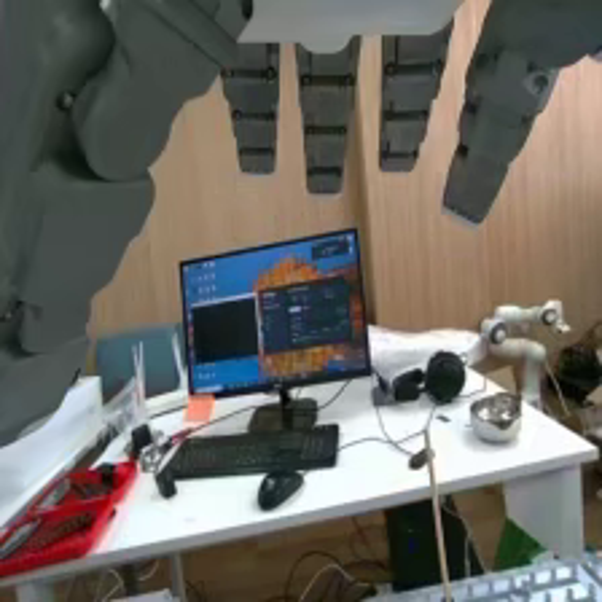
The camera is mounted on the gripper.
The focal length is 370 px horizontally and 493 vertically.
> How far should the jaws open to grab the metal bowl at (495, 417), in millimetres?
103 millimetres
